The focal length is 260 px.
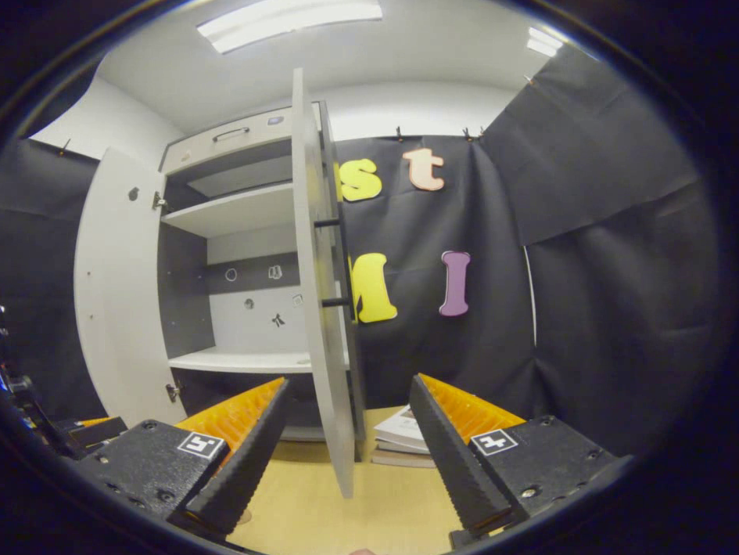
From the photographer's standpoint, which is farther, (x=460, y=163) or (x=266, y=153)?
(x=460, y=163)

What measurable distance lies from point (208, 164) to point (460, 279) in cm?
99.4

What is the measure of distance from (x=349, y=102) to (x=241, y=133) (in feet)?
3.459

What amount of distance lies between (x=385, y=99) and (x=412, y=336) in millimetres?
1524

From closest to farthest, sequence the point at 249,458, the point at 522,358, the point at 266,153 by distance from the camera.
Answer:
the point at 249,458 → the point at 266,153 → the point at 522,358

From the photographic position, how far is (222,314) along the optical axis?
71.9cm

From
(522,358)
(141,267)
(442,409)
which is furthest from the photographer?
(522,358)

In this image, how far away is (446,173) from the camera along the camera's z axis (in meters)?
1.009

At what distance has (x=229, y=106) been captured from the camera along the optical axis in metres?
1.380

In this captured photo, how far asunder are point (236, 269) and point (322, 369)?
25.68 inches

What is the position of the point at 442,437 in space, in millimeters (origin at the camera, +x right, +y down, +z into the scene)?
(34, 78, 85)

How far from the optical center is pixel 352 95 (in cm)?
121.4

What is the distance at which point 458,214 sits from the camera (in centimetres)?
97.7

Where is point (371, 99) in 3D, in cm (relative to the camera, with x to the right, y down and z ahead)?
(4.8, -124.0, 117.6)

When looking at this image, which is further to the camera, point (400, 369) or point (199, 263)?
point (400, 369)

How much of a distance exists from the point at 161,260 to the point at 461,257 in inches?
41.22

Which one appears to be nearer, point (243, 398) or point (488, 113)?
point (243, 398)

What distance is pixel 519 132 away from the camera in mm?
732

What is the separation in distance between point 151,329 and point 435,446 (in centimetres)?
67.6

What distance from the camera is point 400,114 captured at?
3.662 feet

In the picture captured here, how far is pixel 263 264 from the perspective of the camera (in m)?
0.735

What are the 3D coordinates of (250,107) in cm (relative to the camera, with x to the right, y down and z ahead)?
(-95.4, -166.7, 148.2)

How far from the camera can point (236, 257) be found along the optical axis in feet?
2.403
